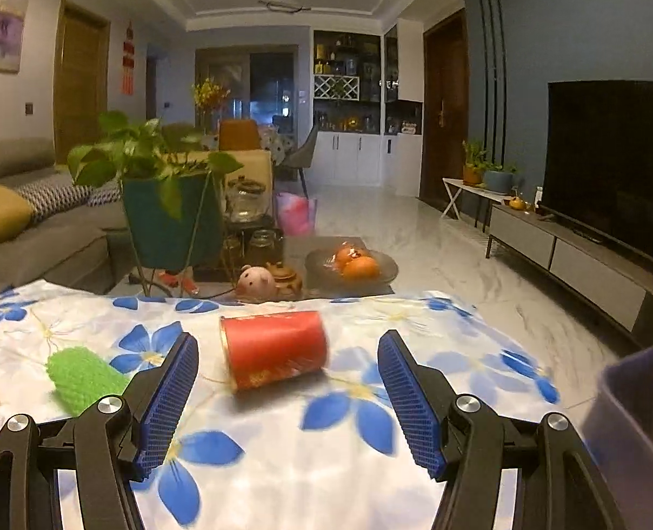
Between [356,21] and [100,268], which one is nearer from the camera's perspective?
[100,268]

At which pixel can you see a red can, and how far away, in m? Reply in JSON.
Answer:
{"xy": [274, 348], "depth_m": 0.247}

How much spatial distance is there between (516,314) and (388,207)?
2241mm

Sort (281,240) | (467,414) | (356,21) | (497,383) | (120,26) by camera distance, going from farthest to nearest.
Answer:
(356,21) → (120,26) → (281,240) → (497,383) → (467,414)

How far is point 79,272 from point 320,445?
1.293 meters

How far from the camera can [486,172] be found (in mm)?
2278

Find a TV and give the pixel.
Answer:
(634, 173)

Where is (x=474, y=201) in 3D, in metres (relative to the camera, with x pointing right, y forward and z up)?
(1.396, 2.881, 0.576)

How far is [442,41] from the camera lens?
320.2cm

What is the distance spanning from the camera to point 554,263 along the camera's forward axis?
1.505m

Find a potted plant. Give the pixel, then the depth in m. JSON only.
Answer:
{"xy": [163, 205], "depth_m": 0.385}

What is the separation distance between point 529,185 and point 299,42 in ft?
12.384

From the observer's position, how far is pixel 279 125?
4561 millimetres

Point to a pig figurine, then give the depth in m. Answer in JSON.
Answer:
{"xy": [255, 281], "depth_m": 0.614}

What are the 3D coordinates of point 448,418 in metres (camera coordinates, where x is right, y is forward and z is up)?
(0.032, 0.074, -0.038)

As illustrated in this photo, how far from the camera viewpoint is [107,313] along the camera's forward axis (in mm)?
342

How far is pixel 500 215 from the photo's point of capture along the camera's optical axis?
2000mm

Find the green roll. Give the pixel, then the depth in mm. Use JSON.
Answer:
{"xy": [82, 379], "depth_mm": 194}

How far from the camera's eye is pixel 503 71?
7.231 feet

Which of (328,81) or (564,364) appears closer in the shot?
(564,364)

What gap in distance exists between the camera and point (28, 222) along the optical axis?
1174 millimetres

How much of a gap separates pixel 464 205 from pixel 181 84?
423.1 cm
